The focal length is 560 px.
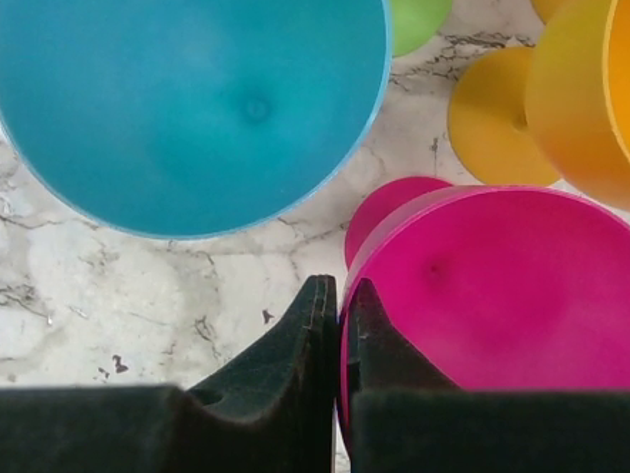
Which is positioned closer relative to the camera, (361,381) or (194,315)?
(361,381)

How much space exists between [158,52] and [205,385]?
12.3 centimetres

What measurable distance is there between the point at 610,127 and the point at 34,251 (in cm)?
27.0

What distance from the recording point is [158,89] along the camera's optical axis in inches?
7.05

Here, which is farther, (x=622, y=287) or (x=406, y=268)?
(x=406, y=268)

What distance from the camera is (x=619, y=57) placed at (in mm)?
200

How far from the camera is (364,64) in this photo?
0.136 m

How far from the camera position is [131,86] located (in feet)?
0.546

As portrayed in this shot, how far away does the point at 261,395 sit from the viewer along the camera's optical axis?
0.075 metres

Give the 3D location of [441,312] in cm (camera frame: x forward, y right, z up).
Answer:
(17.7, 4.0, -2.4)

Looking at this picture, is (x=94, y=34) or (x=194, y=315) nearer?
(x=94, y=34)

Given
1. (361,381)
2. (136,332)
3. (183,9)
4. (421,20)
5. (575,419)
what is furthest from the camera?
(136,332)

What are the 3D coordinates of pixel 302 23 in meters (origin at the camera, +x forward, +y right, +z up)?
(0.170, -0.004, 0.065)

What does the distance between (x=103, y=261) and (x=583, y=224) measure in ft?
0.771

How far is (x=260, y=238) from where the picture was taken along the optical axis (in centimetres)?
28.8

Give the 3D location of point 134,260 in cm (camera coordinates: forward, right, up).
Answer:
(29.0, -9.0, -1.2)

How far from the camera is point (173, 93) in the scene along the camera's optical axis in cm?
18.7

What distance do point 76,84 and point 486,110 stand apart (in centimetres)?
20.1

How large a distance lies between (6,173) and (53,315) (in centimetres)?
7.4

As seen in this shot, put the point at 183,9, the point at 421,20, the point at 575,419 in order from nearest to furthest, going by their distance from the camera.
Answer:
the point at 575,419 < the point at 183,9 < the point at 421,20

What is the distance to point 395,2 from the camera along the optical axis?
27.2 cm

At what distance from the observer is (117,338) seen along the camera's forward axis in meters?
0.295

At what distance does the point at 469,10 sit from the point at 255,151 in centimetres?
14.4
